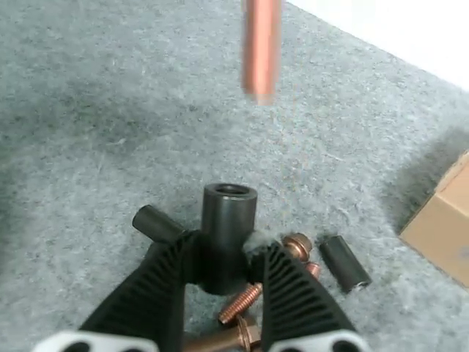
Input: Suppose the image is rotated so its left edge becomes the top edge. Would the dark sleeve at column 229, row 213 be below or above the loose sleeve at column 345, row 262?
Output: Above
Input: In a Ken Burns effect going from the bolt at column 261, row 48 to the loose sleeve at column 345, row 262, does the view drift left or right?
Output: Right
